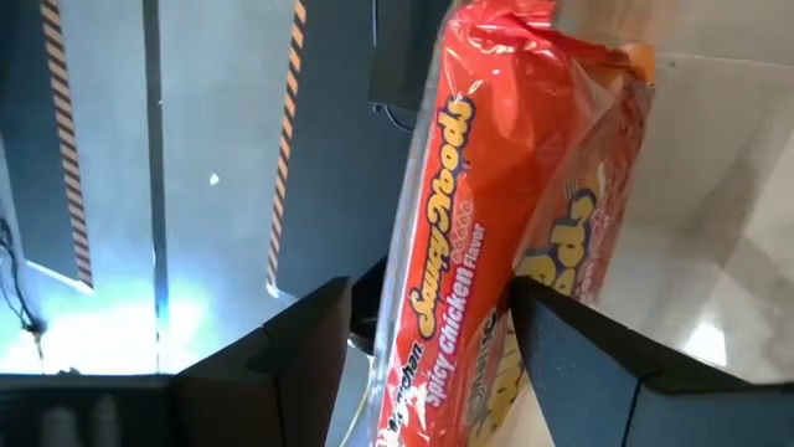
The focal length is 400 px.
sideways and vertical correction to aim the gripper at the orange Maruchan packet? Answer in a sentence.
The in-plane displacement between the gripper axis and the orange Maruchan packet amounts to 2 centimetres right and 4 centimetres up.
So how far away from us is the orange Maruchan packet in this picture? Answer in a sentence.
The camera is separated from the orange Maruchan packet by 9 centimetres.
